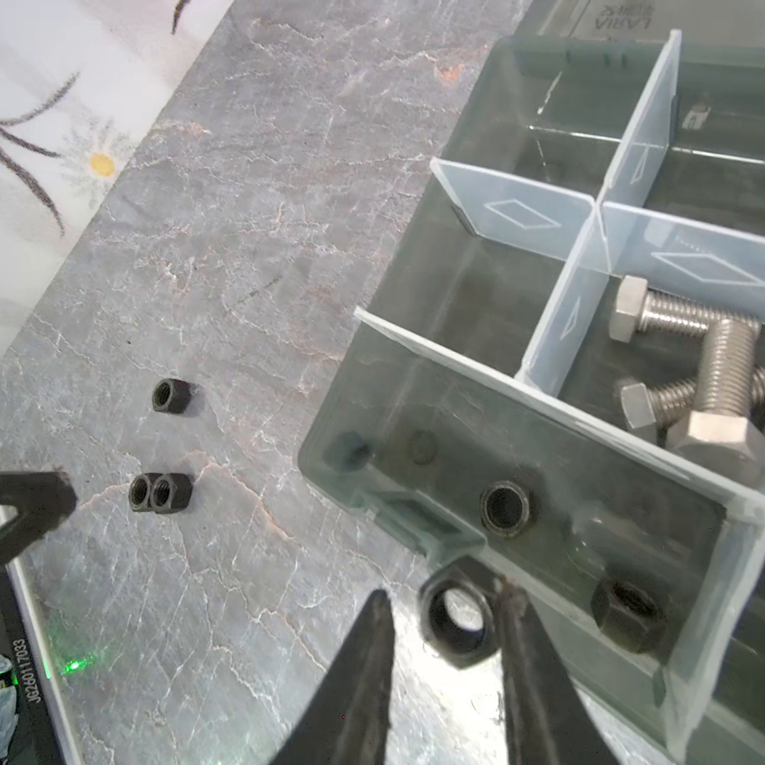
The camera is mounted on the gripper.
1. If a card slides sideways across the lens and the black nut located at (x=625, y=609) is still visible after the dark nut located at (x=170, y=487) is hidden, which side did the card come from, right or left?
left
2. If the dark nut located at (x=170, y=487) tows the silver screw located at (x=646, y=309) behind it, which way is the pair heading in the image, left or right?
left
3. In a NumPy image array indexed as img[row, col] with row 0 at the top, is the row index of the black nut located at (x=625, y=609) smaller than that of the silver screw located at (x=646, y=309)?
no
4. If an editor dragged the two together until they overlapped, respecting occlusion by depth, which of the black nut located at (x=625, y=609) or the dark nut located at (x=170, y=487) would get covered?
the dark nut
5. Going from the bottom of the image toward the top, which do you get to later: the dark nut located at (x=170, y=487) or the silver screw located at (x=646, y=309)?
the silver screw
